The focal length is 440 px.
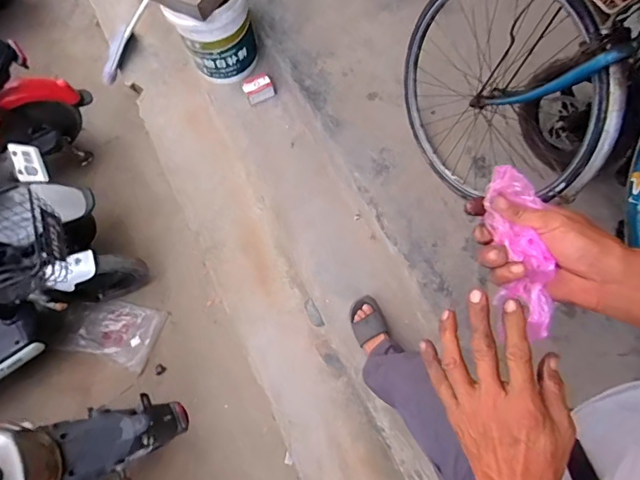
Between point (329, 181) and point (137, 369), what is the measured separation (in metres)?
1.05

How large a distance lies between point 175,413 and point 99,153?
133.0 centimetres

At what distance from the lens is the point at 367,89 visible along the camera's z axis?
161.0cm

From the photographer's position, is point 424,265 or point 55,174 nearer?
point 424,265

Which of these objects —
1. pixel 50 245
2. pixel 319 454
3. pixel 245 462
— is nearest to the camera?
pixel 50 245

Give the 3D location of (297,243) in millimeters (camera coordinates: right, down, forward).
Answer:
(-86, 15, 1670)

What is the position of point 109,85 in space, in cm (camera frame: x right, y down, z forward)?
(-100.7, -73.8, 212.6)

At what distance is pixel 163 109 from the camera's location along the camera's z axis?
6.614 ft

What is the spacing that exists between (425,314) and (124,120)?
173.3cm

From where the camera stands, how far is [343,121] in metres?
1.59

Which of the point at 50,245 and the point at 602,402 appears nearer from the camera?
the point at 602,402

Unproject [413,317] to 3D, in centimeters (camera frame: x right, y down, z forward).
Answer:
(29.0, 24.1, 138.1)

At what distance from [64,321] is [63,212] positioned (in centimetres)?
51.8

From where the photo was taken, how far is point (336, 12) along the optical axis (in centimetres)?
173.0

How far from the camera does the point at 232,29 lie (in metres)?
1.55

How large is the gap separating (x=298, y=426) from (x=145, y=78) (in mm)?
1633

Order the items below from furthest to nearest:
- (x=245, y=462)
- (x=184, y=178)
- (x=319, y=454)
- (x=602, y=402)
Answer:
1. (x=184, y=178)
2. (x=245, y=462)
3. (x=319, y=454)
4. (x=602, y=402)

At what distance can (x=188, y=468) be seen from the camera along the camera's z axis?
1.62m

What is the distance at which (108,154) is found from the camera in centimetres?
213.8

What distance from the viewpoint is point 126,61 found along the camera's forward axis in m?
2.05

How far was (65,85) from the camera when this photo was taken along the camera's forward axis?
1.84m

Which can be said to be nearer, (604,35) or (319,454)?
(604,35)

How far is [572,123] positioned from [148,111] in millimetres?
1672
